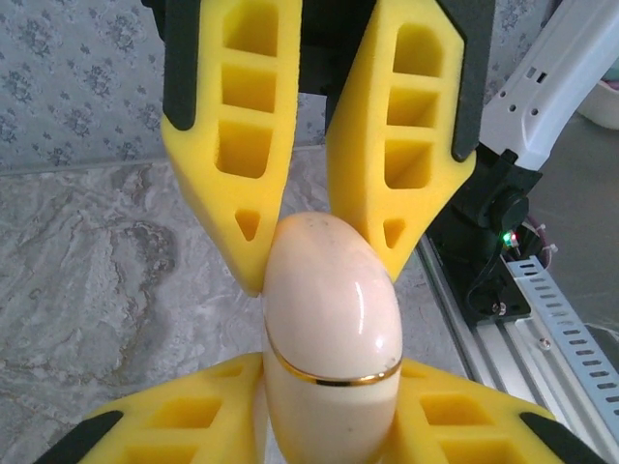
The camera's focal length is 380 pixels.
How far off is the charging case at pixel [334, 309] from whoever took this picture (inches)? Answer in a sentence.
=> From the lens, the charging case at pixel [334, 309] is about 2.3 in away.
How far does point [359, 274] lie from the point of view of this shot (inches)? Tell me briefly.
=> The picture puts point [359, 274] at a depth of 2.4 in.
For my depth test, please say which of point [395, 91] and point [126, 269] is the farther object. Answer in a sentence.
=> Between point [126, 269] and point [395, 91], the one that lies farther from the camera is point [126, 269].
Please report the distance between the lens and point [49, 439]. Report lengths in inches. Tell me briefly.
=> The camera sees point [49, 439] at a depth of 12.5 in.
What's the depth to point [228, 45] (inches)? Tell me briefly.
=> The z-distance from the camera to point [228, 45] is 3.1 in.
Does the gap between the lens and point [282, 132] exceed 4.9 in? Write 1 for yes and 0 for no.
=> 0
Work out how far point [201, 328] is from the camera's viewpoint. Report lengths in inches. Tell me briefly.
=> In camera coordinates, point [201, 328] has a depth of 15.2 in.
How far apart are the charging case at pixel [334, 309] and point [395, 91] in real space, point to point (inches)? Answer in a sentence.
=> The vector from the charging case at pixel [334, 309] to point [395, 91] has a length of 2.0 in.
